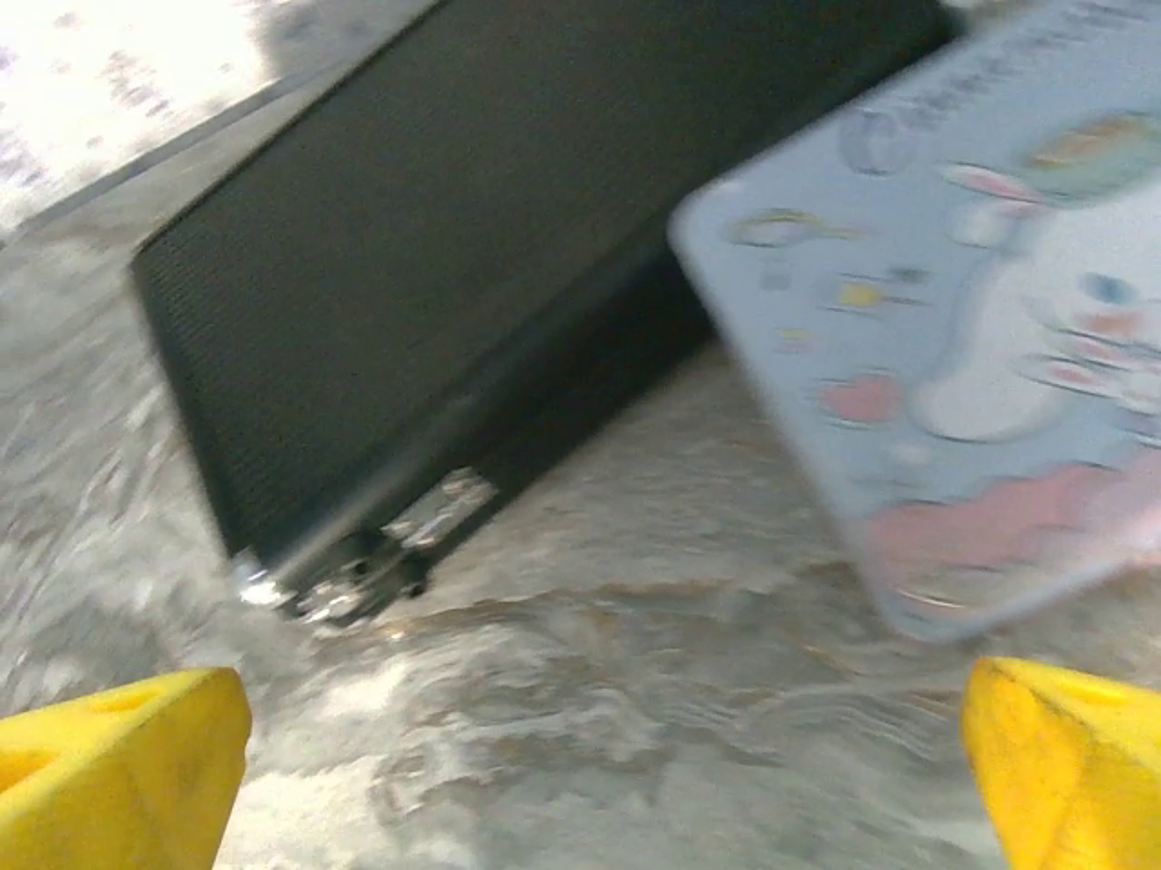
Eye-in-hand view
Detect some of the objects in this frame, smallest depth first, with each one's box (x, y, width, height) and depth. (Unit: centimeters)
- blue cartoon card: [671, 0, 490, 640], 16.7 cm
- black rectangular case: [132, 0, 819, 625], 24.1 cm

